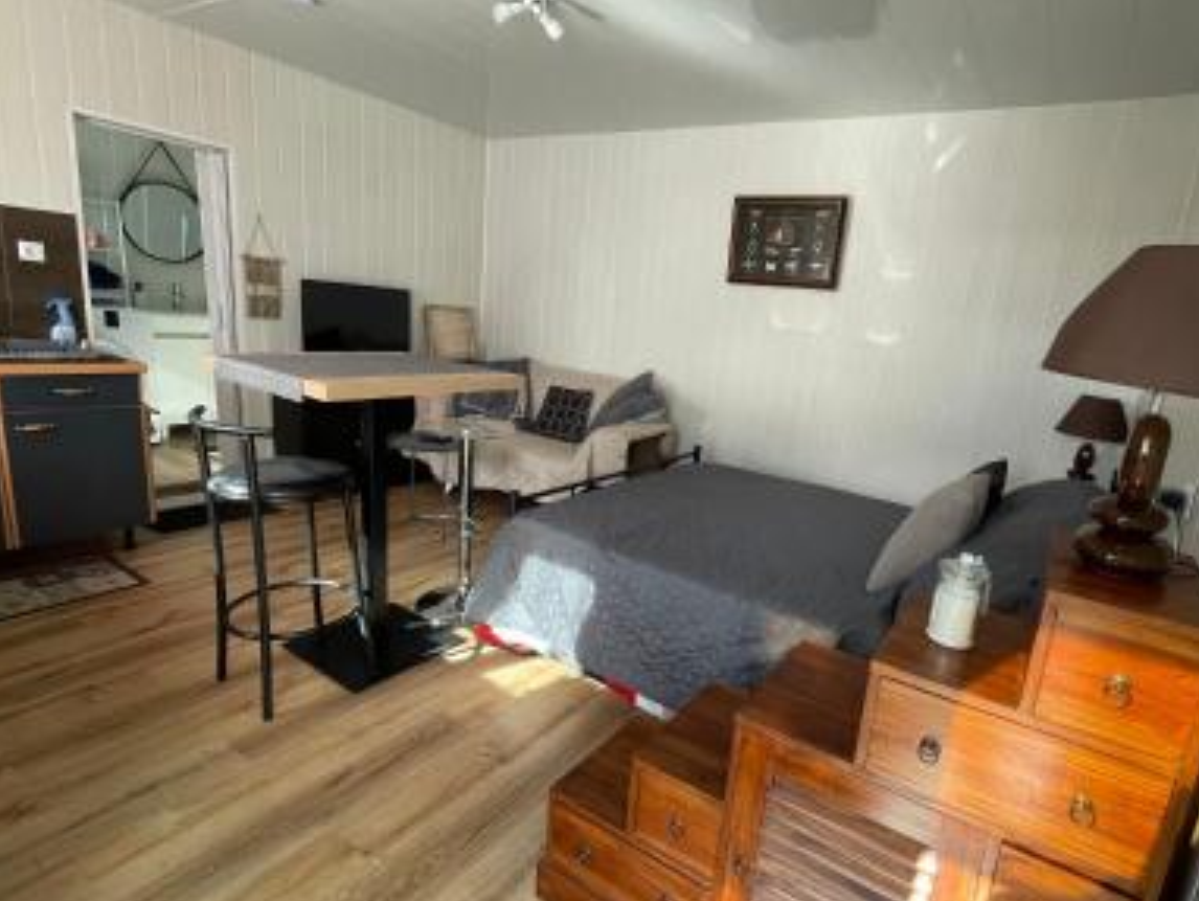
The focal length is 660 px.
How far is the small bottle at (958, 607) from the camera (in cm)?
114.6
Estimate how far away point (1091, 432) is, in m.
2.863
